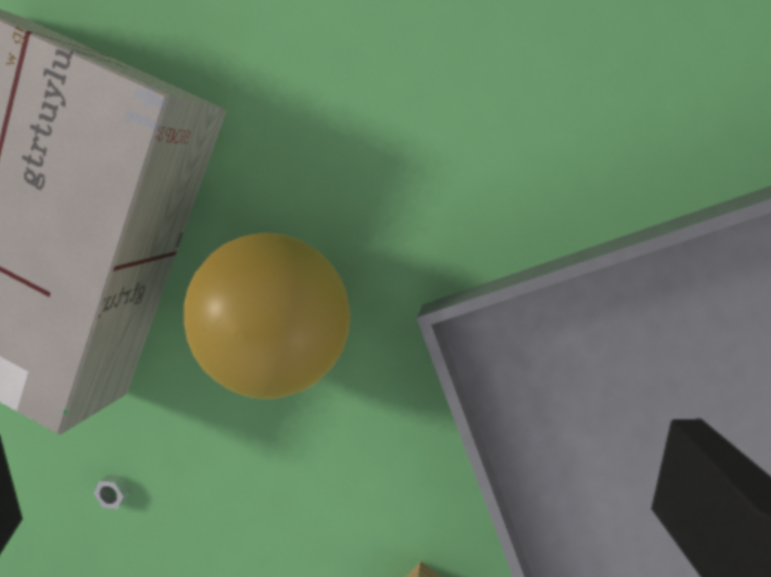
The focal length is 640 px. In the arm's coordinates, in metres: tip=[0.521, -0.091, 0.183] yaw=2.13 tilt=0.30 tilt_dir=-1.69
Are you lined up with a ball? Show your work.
Ball: at (266, 315)
Spot straight below the gripper: (415, 307)
Error right in the image ≈ -0.040 m
Error up in the image ≈ 0.008 m
Image right, in the arm's axes = (cos(yaw), sin(yaw)) = (cos(2.13), sin(2.13)) = (-0.531, 0.848)
Image up, in the arm's axes = (-sin(yaw), cos(yaw)) = (-0.848, -0.531)
Move = error right × image right + error up × image up = -0.040 × (-0.531, 0.848) + 0.008 × (-0.848, -0.531) = (0.014, -0.038) m
Target = tip + move = (0.521, -0.091) + (0.014, -0.038) = (0.535, -0.129) m
Distance to move = √(0.014² + (-0.038)²) = 0.040 m
Lined up (within 0.02 m)? 0.040 ≥ 0.02, so no
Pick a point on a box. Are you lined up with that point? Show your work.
Box: at (30, 209)
Spot straight below the gripper: (415, 307)
Error right in the image ≈ -0.122 m
Error up in the image ≈ 0.041 m
Image right, in the arm's axes = (cos(yaw), sin(yaw)) = (cos(2.13), sin(2.13)) = (-0.531, 0.848)
Image up, in the arm's axes = (-sin(yaw), cos(yaw)) = (-0.848, -0.531)
Move = error right × image right + error up × image up = -0.122 × (-0.531, 0.848) + 0.041 × (-0.848, -0.531) = (0.030, -0.125) m
Target = tip + move = (0.521, -0.091) + (0.030, -0.125) = (0.551, -0.216) m
Distance to move = √(0.030² + (-0.125)²) = 0.129 m
Lined up (within 0.02 m)? 0.129 ≥ 0.02, so no
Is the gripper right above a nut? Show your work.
Nut: at (108, 497)
Spot straight below the gripper: (415, 307)
Error right in the image ≈ -0.136 m
Error up in the image ≈ -0.088 m
Image right, in the arm's axes = (cos(yaw), sin(yaw)) = (cos(2.13), sin(2.13)) = (-0.531, 0.848)
Image up, in the arm's axes = (-sin(yaw), cos(yaw)) = (-0.848, -0.531)
Move = error right × image right + error up × image up = -0.136 × (-0.531, 0.848) + (-0.088) × (-0.848, -0.531) = (0.147, -0.069) m
Target = tip + move = (0.521, -0.091) + (0.147, -0.069) = (0.668, -0.160) m
Distance to move = √(0.147² + (-0.069)²) = 0.162 m
Lined up (within 0.02 m)? 0.162 ≥ 0.02, so no
